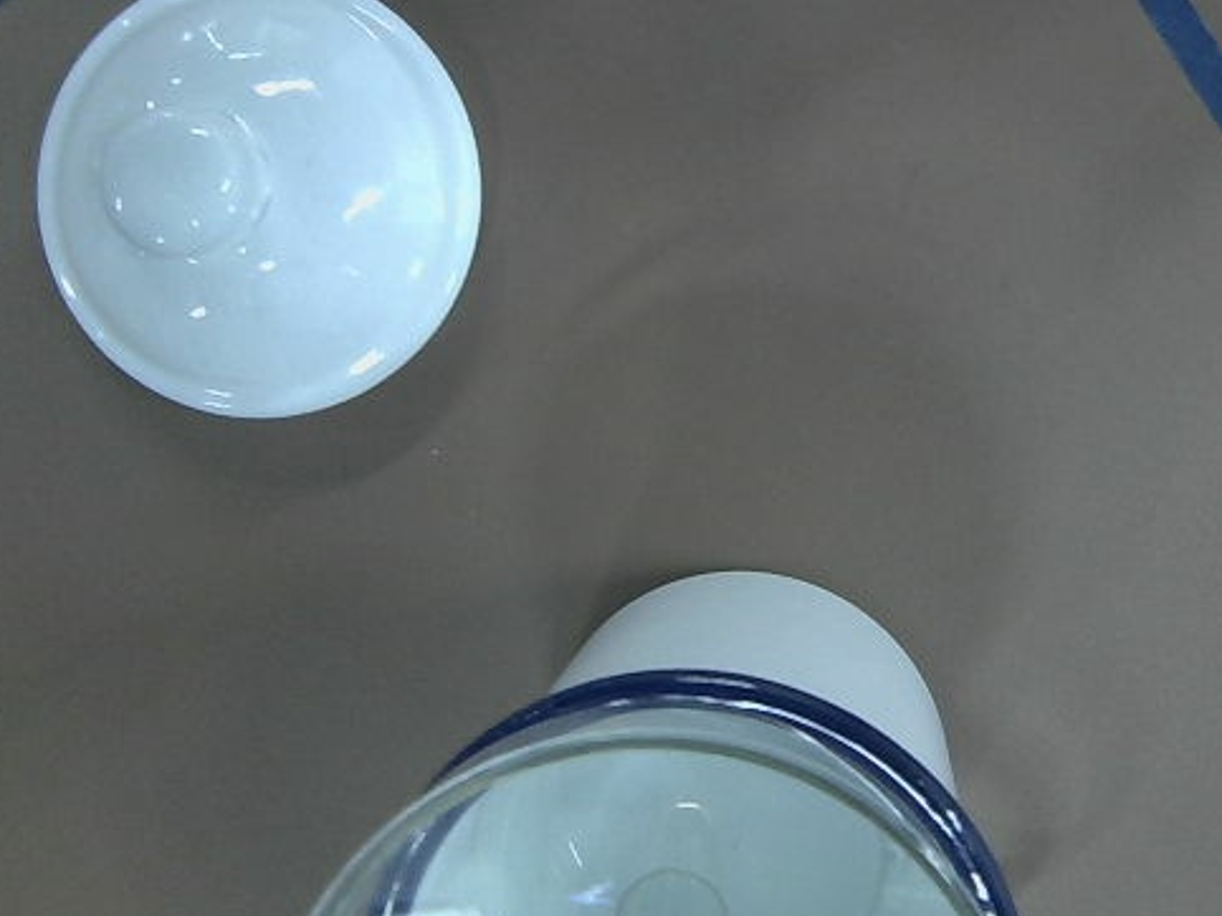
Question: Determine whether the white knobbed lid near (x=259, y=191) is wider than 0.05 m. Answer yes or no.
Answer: Yes.

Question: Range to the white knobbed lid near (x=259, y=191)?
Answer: 0.252 m, roughly.

